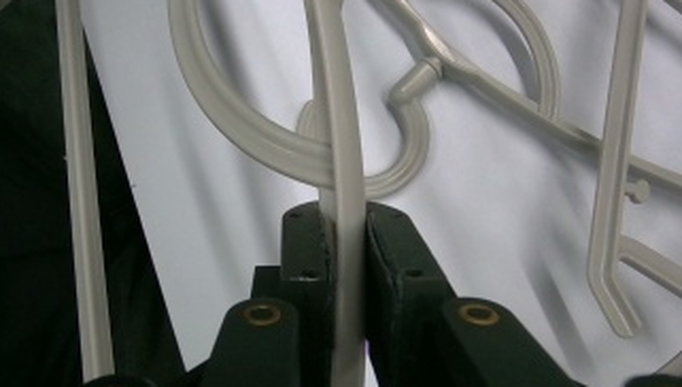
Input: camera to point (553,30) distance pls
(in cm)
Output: 25.0 centimeters or so.
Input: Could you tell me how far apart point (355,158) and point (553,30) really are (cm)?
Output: It comes to 19.5 centimeters.
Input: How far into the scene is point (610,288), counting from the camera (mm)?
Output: Depth: 206 millimeters.
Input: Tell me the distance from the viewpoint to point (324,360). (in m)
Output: 0.079 meters or so.
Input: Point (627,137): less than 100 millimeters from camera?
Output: no
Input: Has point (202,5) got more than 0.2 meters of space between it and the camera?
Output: yes
